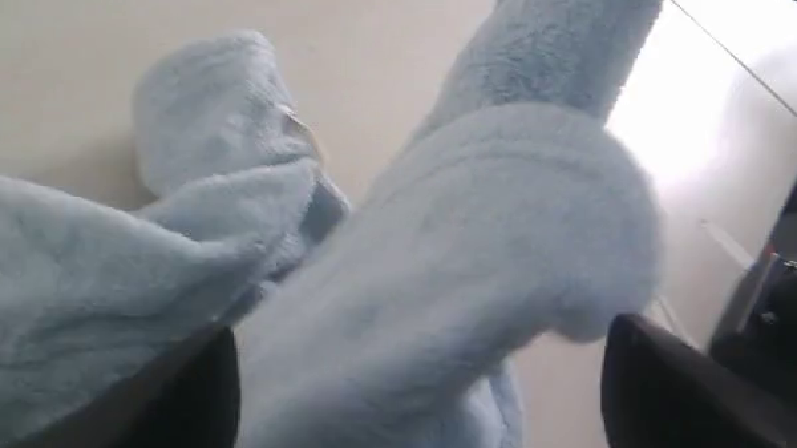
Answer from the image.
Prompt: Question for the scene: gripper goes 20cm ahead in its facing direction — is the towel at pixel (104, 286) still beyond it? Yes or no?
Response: No

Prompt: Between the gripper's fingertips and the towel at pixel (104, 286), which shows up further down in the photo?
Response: The gripper's fingertips are further down in the photo.

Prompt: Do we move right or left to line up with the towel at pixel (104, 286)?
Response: I'm going with left.

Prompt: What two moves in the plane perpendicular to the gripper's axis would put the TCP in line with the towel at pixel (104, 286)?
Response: Move 11.5cm left and 3.3cm down.

